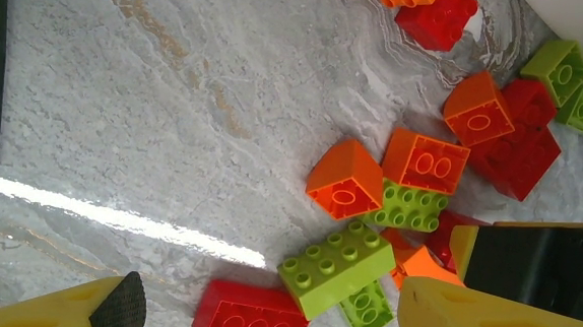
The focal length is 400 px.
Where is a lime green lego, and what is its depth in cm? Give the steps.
Pixel: (333, 268)
Edges: (290, 294), (384, 239)
Size in the image = √((384 - 290)² + (294 - 239)²) = 109 px
Real size ≈ 6.5 cm
Distance from the camera = focal length × real size / size in the image = 400 × 6.5 / 109 = 23.9 cm
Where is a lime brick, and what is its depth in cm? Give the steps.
Pixel: (367, 309)
Edges: (348, 323), (387, 301)
Size in the image = √((387 - 348)² + (323 - 301)²) = 45 px
Real size ≈ 3.1 cm
Distance from the camera = focal length × real size / size in the image = 400 × 3.1 / 45 = 27.6 cm
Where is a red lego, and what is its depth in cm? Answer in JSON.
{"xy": [245, 319], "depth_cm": 22.3}
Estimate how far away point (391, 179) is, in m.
0.238
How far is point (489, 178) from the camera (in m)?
0.276
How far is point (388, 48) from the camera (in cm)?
23.1
